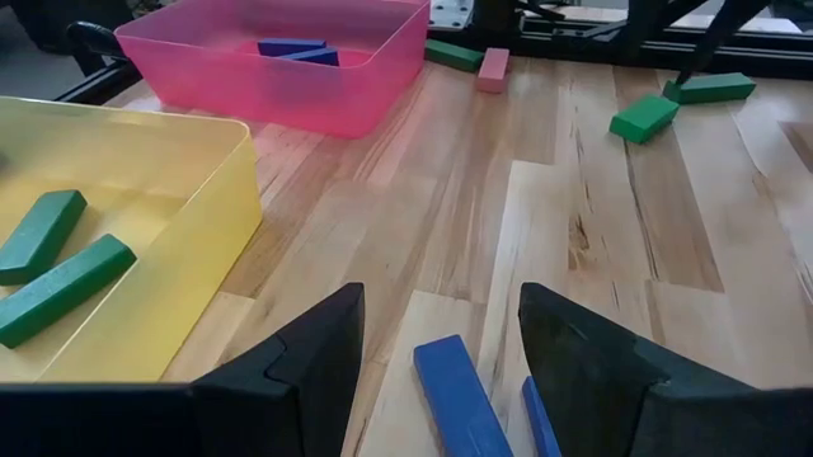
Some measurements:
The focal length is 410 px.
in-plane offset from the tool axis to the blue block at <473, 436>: Right: 2 cm; down: 8 cm
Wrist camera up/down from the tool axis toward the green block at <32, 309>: Down
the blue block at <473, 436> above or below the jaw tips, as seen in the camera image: Below
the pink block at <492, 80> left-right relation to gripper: Right
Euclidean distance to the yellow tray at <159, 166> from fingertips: 27 cm
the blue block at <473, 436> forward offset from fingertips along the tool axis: 4 cm
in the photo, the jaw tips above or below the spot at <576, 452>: Above
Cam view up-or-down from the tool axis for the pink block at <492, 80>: Up
